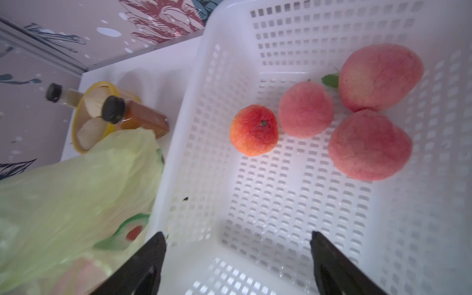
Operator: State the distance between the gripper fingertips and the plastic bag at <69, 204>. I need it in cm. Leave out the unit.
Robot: 14.9
